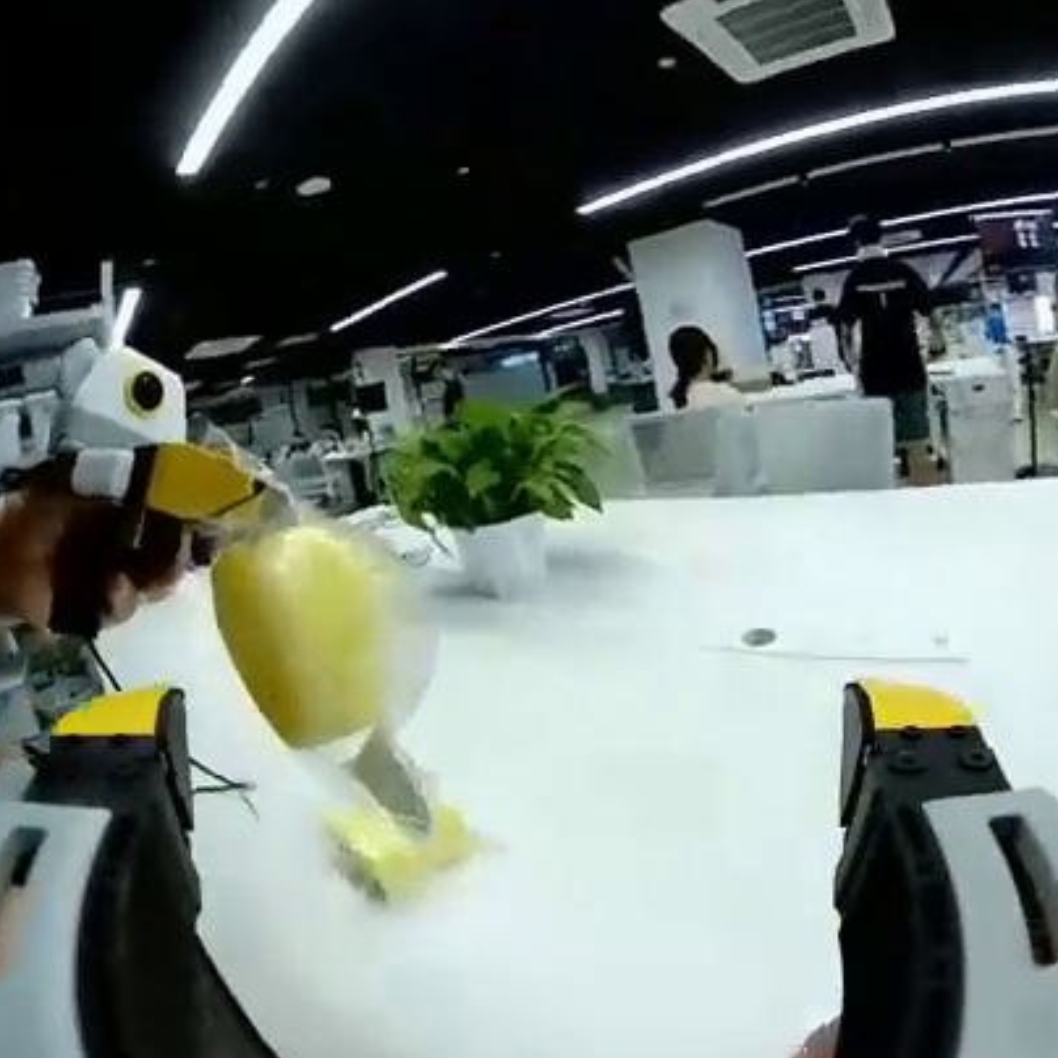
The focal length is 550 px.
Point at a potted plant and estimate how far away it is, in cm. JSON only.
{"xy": [485, 475], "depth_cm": 78.1}
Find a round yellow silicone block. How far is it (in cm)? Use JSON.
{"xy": [305, 598], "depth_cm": 16.2}
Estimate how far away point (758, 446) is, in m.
1.230
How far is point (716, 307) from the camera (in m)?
4.719
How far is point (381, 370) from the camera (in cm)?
572.2
